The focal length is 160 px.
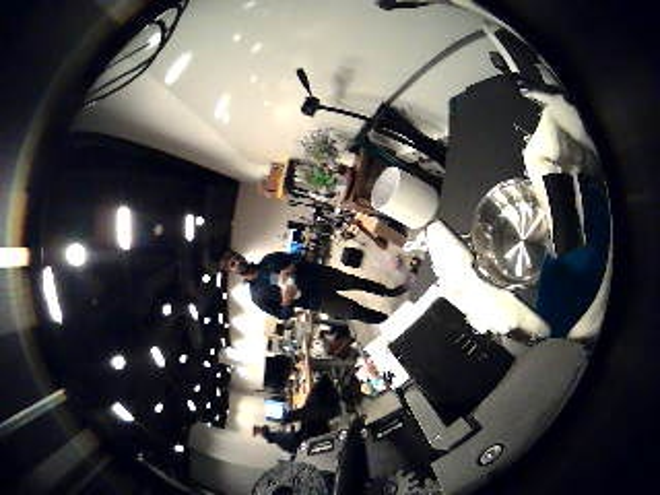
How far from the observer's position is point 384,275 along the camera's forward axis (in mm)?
2006

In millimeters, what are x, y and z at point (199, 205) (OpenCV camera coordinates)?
(-3275, -952, 3096)

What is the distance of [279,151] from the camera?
61.93 inches

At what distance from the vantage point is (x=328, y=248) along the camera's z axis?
14.916 ft

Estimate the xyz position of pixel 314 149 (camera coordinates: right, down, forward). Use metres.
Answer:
(-0.125, -0.694, 1.053)

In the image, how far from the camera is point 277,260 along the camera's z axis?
4.203ft

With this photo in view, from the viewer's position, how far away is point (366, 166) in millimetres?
1108

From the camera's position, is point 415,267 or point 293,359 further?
point 293,359

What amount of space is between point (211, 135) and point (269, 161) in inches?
38.42

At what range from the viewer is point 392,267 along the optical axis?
6.196ft

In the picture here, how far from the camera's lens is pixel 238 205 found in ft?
15.90

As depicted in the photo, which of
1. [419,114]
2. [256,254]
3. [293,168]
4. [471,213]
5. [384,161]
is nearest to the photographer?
[471,213]

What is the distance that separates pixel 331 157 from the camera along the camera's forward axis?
1079 millimetres

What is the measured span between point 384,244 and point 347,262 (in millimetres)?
958

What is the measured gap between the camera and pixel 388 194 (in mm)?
1037

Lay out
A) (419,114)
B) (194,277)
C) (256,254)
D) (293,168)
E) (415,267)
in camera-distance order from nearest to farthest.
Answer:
(419,114), (415,267), (293,168), (194,277), (256,254)

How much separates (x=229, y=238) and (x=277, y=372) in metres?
4.70

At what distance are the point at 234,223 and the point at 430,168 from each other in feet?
18.68

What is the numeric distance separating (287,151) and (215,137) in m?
0.81

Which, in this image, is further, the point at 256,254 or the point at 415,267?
the point at 256,254

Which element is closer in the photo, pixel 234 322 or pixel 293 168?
pixel 293 168

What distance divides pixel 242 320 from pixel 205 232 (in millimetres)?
3742

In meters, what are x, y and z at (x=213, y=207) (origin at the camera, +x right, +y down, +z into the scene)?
(-3.325, -1.026, 3.725)
